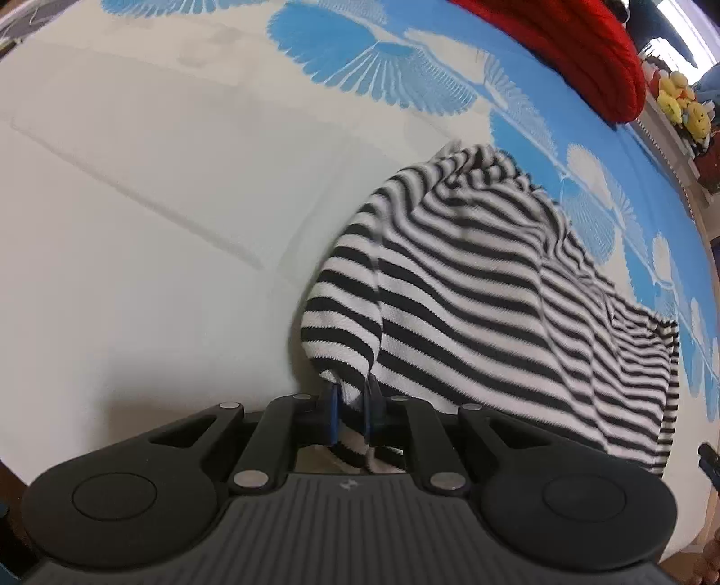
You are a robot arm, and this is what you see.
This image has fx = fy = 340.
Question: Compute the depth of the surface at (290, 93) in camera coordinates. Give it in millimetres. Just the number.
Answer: 250

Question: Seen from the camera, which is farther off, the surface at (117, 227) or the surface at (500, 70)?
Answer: surface at (500, 70)

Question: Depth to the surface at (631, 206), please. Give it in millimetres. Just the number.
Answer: 476

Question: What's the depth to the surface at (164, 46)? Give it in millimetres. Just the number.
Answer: 223

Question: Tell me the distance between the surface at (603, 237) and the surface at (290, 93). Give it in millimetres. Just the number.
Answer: 443

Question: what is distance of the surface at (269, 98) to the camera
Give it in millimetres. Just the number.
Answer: 241

